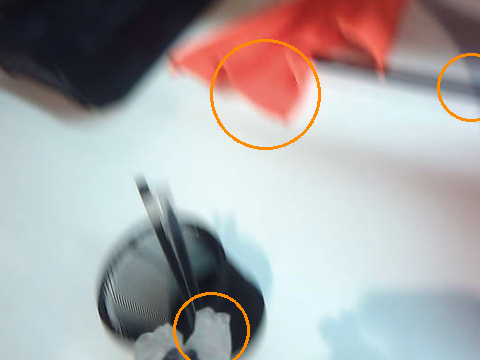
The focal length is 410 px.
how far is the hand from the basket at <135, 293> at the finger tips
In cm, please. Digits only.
19
